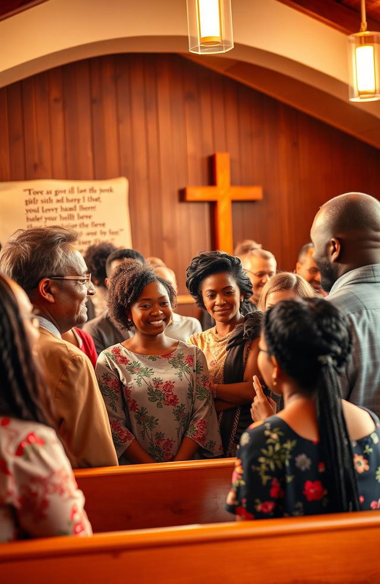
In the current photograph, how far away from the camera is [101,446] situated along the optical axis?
2.09m

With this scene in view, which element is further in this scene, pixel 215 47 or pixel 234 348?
pixel 215 47

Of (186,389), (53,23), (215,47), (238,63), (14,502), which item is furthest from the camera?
(238,63)

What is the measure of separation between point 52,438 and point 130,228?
453cm

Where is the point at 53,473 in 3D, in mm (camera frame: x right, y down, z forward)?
(-270, 359, 1354)

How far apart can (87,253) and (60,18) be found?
1625 millimetres

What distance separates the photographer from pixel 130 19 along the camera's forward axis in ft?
15.8

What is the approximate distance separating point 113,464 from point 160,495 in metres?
0.17

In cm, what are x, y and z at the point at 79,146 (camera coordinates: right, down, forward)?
(-91, -120, 568)

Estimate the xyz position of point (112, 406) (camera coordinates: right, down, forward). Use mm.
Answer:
(-290, 431, 2568)

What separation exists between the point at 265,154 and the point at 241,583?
17.0 ft

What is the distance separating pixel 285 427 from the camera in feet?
4.95

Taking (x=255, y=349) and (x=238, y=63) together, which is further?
(x=238, y=63)

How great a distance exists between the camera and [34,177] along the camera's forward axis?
5578mm

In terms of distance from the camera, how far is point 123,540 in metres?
1.43

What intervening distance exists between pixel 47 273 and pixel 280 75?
168 inches

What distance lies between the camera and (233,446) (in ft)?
8.58

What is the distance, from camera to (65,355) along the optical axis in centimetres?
206

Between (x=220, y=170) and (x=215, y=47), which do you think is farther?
(x=220, y=170)

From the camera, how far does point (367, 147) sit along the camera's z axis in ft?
21.5

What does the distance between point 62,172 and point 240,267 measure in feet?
10.0

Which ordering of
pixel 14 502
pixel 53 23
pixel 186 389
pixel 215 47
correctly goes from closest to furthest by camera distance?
pixel 14 502
pixel 186 389
pixel 215 47
pixel 53 23

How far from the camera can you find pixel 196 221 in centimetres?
606
